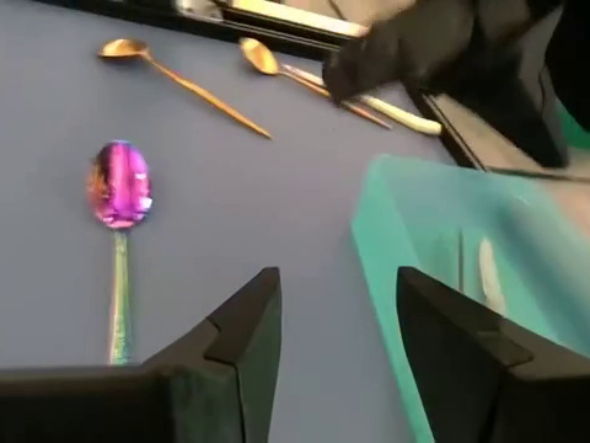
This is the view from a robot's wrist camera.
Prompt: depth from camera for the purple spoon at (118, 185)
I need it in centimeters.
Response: 27.4 cm, roughly.

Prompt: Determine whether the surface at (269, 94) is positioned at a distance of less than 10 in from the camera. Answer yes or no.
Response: no

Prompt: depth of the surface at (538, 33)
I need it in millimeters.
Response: It's 154 mm away.

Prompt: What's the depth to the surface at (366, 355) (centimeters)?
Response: Roughly 27.0 cm.

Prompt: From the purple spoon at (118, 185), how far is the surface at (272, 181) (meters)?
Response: Just about 0.133 m.

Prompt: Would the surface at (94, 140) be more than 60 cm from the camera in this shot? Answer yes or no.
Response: no

